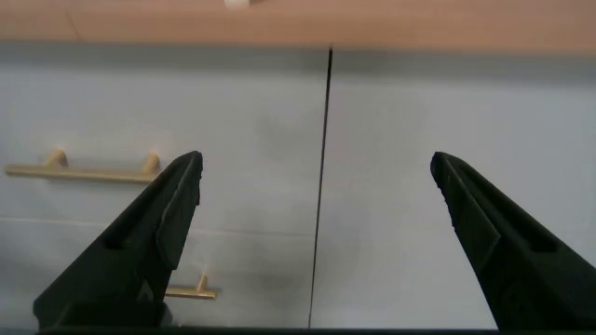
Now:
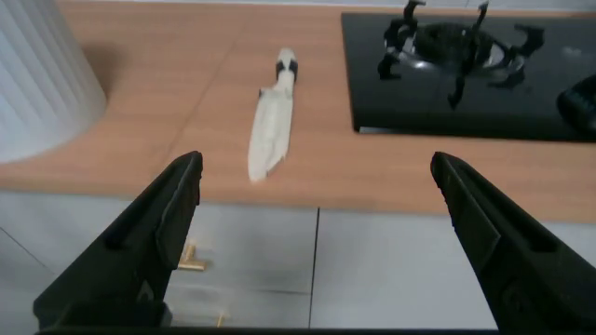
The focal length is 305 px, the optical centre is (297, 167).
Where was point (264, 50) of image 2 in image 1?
out of view
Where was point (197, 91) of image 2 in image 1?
out of view
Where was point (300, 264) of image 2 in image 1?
[306, 191]
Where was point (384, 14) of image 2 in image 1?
out of view
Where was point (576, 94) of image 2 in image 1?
out of view
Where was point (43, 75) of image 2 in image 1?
out of view
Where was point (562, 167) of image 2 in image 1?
out of view
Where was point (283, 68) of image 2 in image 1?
out of view
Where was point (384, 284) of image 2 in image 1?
[413, 225]
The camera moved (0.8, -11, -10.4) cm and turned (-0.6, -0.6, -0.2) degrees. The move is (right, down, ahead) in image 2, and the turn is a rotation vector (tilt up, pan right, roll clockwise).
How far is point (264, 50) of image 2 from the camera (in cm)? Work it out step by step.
Same point in image 1: out of view, so can't triangulate
Depth: about 51.6 cm
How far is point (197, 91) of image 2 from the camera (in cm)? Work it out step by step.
Same point in image 1: out of view, so can't triangulate
Depth: about 41.3 cm
